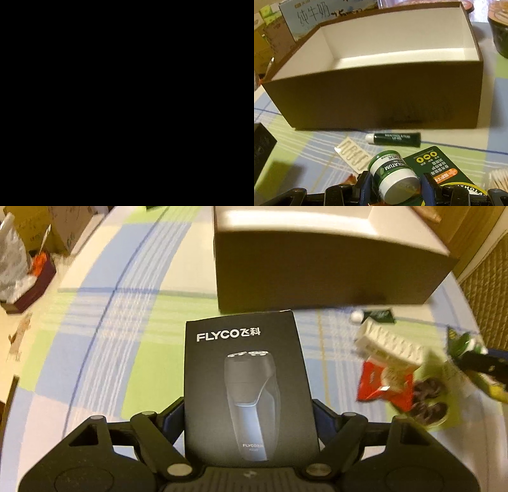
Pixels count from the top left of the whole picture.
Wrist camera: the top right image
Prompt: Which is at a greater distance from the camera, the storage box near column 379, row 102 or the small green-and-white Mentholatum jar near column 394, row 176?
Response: the storage box

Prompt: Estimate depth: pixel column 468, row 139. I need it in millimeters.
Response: approximately 270 millimeters

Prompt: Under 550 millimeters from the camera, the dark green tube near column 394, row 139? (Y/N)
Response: Y

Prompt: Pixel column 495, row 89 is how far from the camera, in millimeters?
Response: approximately 327 millimeters

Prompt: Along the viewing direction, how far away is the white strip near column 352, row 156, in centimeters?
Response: approximately 25.2 centimeters

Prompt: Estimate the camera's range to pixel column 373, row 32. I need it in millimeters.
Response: approximately 468 millimeters

